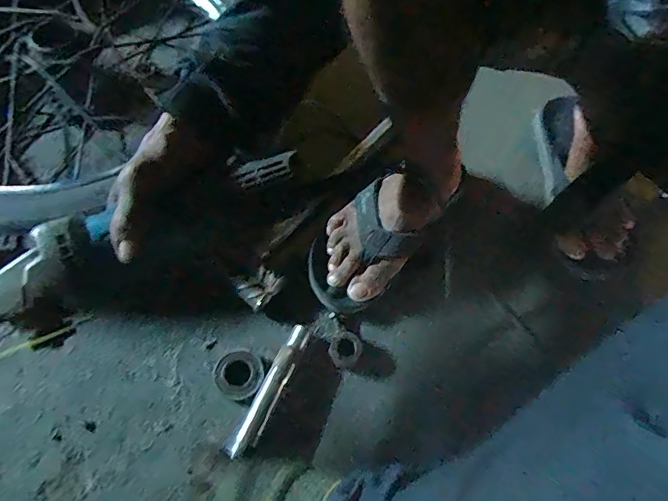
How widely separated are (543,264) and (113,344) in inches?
19.55

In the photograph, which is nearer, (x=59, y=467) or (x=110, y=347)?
(x=59, y=467)

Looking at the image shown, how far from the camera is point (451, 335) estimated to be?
1.610ft

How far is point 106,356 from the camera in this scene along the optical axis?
0.46 m

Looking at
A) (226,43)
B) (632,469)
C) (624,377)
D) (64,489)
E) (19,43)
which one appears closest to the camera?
(632,469)

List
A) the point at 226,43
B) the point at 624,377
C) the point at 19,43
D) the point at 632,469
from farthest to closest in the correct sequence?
1. the point at 19,43
2. the point at 226,43
3. the point at 624,377
4. the point at 632,469

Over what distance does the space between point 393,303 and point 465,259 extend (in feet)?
0.35

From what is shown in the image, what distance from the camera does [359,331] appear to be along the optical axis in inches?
18.78

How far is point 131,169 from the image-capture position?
0.975ft

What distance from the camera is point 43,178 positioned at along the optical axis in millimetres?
544

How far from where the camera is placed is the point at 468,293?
51.4 cm

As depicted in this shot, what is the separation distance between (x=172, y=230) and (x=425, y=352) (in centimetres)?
31.4

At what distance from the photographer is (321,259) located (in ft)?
1.63

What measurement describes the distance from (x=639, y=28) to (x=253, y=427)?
0.40 m

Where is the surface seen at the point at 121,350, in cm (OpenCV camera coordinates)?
(-22.3, 10.5, 45.9)

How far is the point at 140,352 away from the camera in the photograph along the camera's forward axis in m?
0.46

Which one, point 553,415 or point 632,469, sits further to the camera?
point 553,415

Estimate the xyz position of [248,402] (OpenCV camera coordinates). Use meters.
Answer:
(-0.084, 0.148, 0.428)

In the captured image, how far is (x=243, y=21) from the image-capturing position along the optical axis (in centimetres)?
32.8

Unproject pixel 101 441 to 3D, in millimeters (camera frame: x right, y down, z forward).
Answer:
(-223, 183, 418)

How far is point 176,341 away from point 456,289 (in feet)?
1.05

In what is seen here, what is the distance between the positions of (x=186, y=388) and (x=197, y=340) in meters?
0.05
